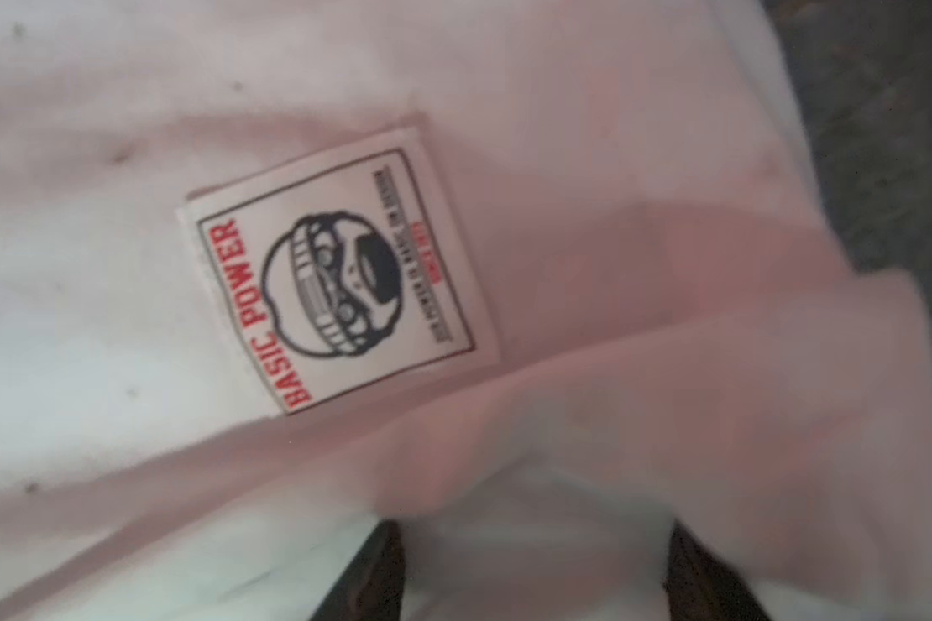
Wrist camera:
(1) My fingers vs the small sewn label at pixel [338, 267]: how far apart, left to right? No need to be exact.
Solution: 3cm left
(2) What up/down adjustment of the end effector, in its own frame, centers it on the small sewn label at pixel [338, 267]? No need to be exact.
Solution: 4cm up
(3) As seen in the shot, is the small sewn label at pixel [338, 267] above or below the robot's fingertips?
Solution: above
